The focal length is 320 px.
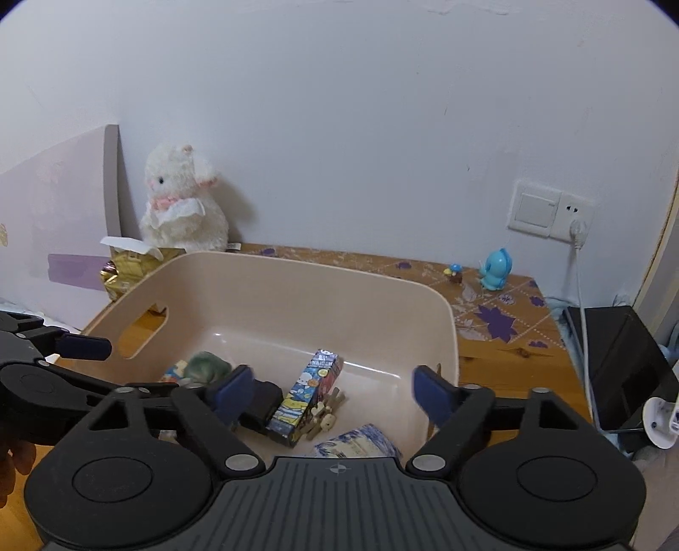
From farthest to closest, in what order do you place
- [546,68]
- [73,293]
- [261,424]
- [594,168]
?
[73,293], [594,168], [546,68], [261,424]

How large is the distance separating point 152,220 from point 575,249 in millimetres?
764

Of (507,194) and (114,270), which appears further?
(507,194)

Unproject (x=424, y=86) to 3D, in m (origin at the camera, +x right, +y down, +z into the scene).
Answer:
(0.129, -0.319, 0.389)

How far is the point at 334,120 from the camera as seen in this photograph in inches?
17.59

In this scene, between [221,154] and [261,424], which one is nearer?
[261,424]

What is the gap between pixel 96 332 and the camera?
22.5 cm

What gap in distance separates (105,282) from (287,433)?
403mm

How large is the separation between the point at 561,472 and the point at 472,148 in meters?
0.498

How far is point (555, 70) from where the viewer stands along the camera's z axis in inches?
12.26

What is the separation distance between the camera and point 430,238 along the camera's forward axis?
0.535 m

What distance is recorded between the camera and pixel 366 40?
14.13 inches

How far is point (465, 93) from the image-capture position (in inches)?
14.97

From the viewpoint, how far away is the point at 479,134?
1.356 ft

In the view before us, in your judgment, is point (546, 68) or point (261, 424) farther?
point (546, 68)

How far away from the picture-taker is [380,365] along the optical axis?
340 millimetres

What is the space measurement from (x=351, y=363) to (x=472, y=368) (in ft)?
0.482

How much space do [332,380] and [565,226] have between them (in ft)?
1.594

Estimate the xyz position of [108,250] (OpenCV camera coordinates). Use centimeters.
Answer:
(-50.7, -10.3, 55.6)

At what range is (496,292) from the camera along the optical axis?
48.4cm

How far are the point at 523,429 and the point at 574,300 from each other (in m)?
0.648

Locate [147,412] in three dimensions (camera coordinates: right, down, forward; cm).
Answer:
(-5.5, 3.3, 7.4)

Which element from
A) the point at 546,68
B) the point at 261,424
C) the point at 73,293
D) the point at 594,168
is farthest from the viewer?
the point at 73,293
